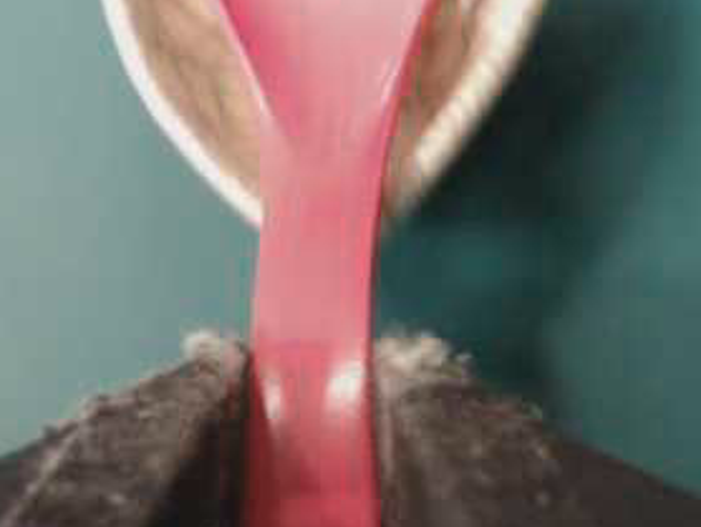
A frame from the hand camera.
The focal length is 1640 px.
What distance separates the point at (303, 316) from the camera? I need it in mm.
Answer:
Approximately 160 millimetres.
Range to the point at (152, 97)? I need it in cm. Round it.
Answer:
That's 21 centimetres.
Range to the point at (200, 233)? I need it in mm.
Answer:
Around 226 millimetres.
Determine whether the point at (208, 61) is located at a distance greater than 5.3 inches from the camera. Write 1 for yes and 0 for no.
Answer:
1
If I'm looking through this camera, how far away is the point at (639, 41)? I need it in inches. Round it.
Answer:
9 inches or so.
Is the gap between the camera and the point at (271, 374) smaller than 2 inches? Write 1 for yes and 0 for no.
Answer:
0
